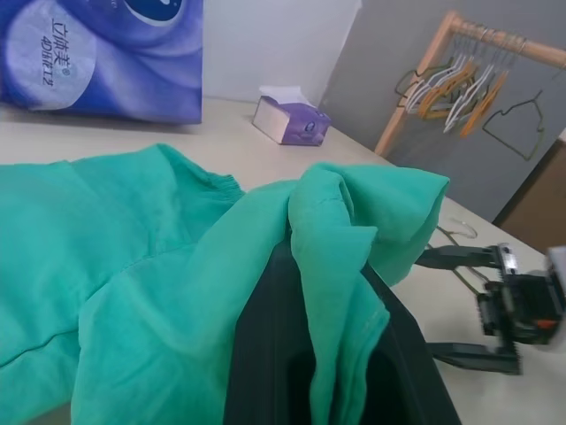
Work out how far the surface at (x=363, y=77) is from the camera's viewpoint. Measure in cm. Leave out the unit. 90.4
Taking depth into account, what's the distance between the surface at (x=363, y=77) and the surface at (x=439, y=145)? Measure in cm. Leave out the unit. 26.4
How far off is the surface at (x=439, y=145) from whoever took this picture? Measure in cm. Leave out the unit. 82.4
